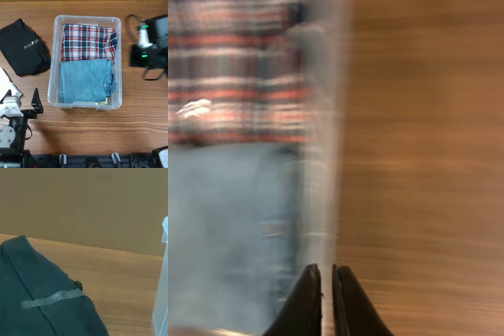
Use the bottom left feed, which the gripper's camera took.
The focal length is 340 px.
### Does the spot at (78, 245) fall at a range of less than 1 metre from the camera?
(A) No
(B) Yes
B

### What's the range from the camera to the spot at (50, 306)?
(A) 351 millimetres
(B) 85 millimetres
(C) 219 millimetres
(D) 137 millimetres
A

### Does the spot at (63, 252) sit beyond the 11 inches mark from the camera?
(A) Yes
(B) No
A

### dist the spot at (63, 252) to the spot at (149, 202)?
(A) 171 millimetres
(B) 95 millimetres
A

